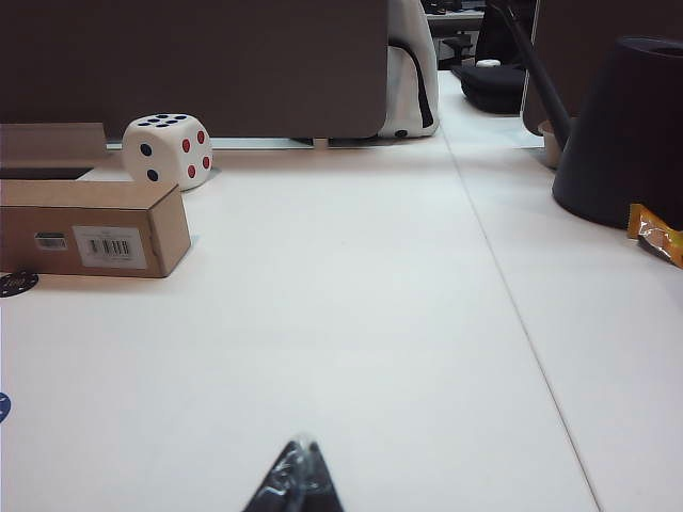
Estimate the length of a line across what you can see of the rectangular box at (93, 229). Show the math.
Physical span ≈ 8.7 cm
Edges: (93, 274), (95, 182)
Span in pixels = √((95 - 93)² + (274 - 182)²) = 92 px
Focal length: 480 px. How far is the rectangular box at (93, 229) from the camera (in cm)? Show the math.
Depth = focal length × physical span / span in pixels = 480 × 8.7 / 92 = 45.4 cm
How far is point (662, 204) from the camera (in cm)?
47.6
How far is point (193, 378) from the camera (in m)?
0.325
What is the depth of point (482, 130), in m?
0.841
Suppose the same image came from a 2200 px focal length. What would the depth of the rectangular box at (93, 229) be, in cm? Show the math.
Depth = focal length × physical span / span in pixels = 2200 × 8.7 / 92 = 208.0 cm
